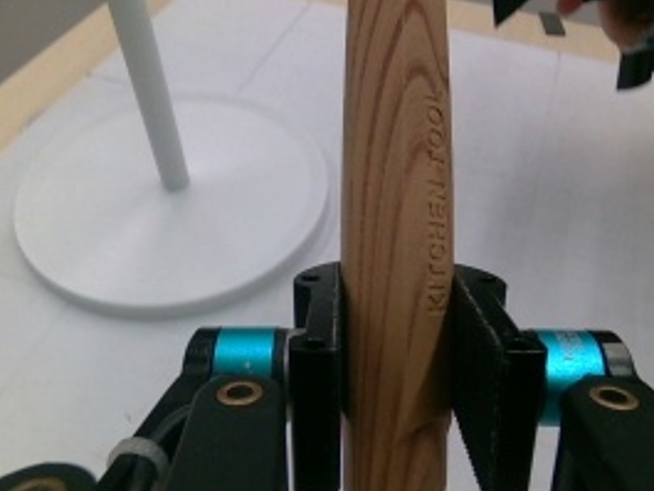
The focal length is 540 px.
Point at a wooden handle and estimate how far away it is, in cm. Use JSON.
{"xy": [396, 104], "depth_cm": 8.7}
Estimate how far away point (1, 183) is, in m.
0.38
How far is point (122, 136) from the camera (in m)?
0.40
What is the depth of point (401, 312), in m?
0.08
